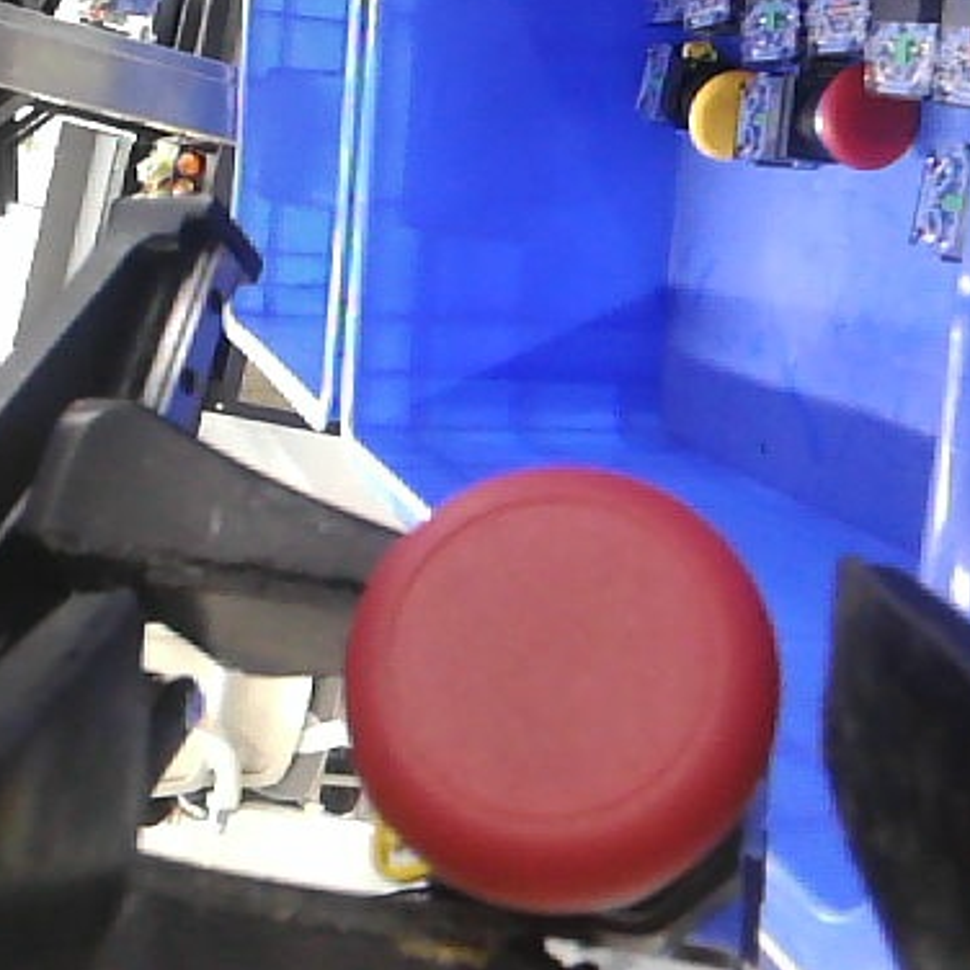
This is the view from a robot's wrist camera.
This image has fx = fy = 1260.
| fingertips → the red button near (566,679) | 3 cm |
